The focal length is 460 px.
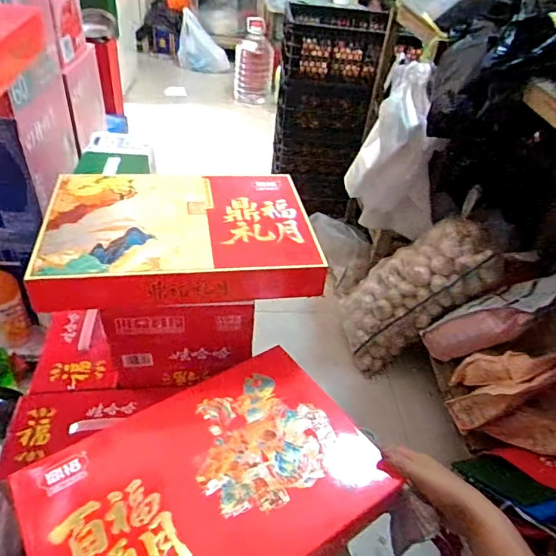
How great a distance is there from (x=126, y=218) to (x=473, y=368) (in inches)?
33.18

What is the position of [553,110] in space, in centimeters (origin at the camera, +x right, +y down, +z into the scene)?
(48.8, -29.8, 81.2)

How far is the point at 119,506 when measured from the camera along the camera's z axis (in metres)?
0.501

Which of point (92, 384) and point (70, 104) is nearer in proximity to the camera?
point (92, 384)

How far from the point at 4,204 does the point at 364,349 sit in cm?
96.9

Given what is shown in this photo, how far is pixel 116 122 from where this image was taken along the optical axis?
1.541 m

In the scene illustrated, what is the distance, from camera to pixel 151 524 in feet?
1.593

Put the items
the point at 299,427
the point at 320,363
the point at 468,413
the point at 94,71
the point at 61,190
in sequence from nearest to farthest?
1. the point at 299,427
2. the point at 61,190
3. the point at 468,413
4. the point at 94,71
5. the point at 320,363

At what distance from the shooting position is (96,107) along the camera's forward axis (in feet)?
4.256

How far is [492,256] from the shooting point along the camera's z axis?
3.683 feet

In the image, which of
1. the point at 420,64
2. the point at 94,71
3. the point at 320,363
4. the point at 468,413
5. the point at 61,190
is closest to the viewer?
the point at 61,190

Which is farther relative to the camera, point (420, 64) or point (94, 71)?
point (94, 71)

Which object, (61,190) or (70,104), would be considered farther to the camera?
(70,104)

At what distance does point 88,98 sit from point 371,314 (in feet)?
3.144

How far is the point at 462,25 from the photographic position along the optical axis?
1019mm

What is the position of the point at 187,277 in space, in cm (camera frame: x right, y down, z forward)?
(-11.5, -0.1, 58.5)

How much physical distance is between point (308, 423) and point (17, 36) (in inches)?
25.46

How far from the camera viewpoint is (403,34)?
4.478 feet

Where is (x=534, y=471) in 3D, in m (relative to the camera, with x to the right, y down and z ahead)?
(0.476, 0.360, 0.851)

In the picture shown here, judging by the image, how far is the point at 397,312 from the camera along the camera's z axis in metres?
1.246

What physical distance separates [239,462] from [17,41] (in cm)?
62.5

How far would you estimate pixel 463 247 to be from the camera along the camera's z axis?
114.3cm

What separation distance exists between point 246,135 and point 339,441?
6.637 ft
